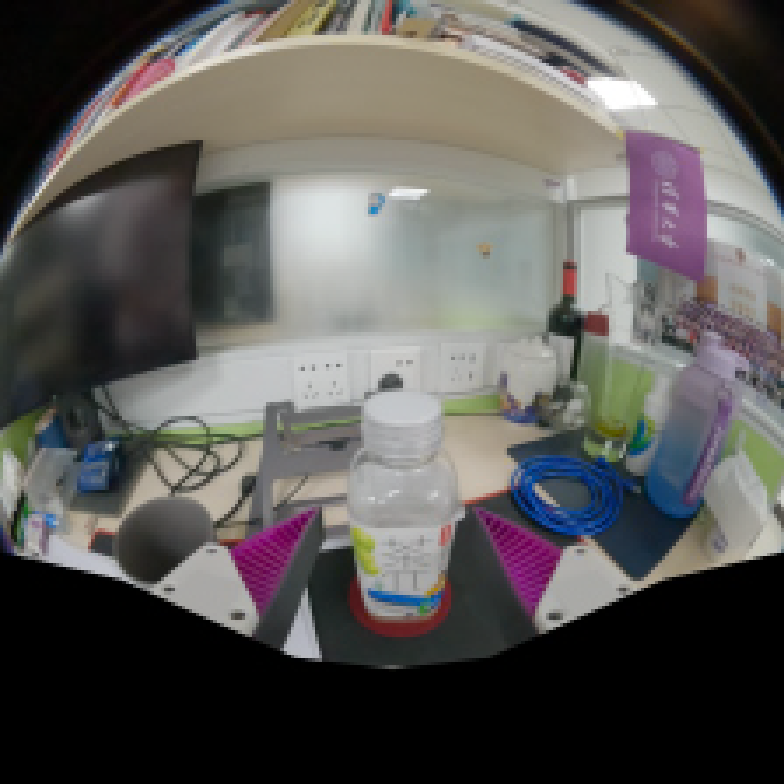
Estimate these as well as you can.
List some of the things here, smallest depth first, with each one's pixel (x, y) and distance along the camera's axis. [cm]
1. clear plastic bottle: [404, 502]; 12.6 cm
2. red coaster: [362, 614]; 19.2 cm
3. blue coiled cable: [607, 484]; 31.6 cm
4. clear plastic bottle: [607, 428]; 36.4 cm
5. gray laptop stand: [320, 442]; 37.6 cm
6. dark wine bottle: [565, 320]; 46.3 cm

